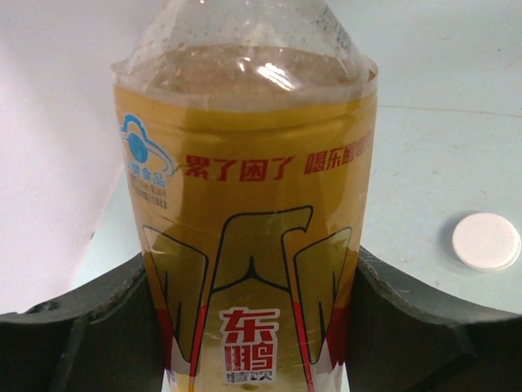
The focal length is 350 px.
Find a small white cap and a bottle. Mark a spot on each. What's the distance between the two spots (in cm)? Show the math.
Small white cap: at (487, 241), depth ≈ 23.4 cm
Bottle: at (246, 86), depth ≈ 6.6 cm
Offset across the image ≈ 16.1 cm
Depth offset = 23.4 − 6.6 = 16.8 cm
Distance = √(offset across the image² + depth offset²) = √(16.1² + 16.8²) = 23.3 cm
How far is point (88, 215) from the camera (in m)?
0.63
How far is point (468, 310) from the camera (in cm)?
6.7
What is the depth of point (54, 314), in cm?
6.8
